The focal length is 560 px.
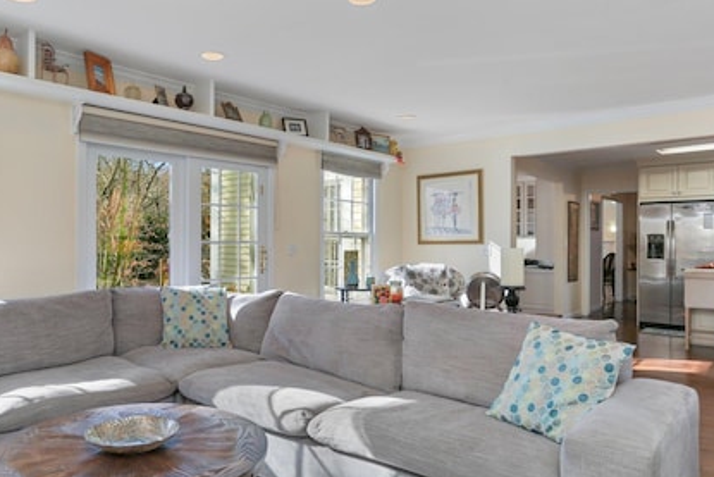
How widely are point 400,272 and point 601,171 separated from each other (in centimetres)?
473

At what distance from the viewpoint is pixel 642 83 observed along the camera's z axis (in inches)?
183

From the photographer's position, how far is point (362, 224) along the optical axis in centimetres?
649

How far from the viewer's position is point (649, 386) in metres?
2.28

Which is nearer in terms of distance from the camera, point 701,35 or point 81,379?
point 81,379

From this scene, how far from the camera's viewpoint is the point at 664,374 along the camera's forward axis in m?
5.29

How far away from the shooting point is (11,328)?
287cm

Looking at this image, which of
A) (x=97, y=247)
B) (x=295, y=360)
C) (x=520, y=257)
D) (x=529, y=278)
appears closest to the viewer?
(x=295, y=360)

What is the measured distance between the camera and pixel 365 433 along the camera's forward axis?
2.20 meters

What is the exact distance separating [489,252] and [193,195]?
297 centimetres

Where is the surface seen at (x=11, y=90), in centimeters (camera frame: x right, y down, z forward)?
(-219, -94, 331)

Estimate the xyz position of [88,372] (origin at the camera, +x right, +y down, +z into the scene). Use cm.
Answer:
(-147, 74, 287)

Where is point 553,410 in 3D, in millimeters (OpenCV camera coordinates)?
(705, 631, 2109)

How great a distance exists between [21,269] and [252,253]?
201cm

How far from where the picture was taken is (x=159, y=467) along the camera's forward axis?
1.64 metres

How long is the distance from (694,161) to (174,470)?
7.70 m

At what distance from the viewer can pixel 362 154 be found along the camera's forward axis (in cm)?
601

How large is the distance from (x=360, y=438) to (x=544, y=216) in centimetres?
737

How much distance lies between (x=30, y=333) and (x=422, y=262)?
4.63 metres

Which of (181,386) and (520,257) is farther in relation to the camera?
(520,257)

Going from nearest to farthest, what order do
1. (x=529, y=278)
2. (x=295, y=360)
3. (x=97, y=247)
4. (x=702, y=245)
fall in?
(x=295, y=360), (x=97, y=247), (x=702, y=245), (x=529, y=278)

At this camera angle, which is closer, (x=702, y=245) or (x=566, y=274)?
(x=702, y=245)

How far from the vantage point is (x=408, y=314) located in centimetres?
294
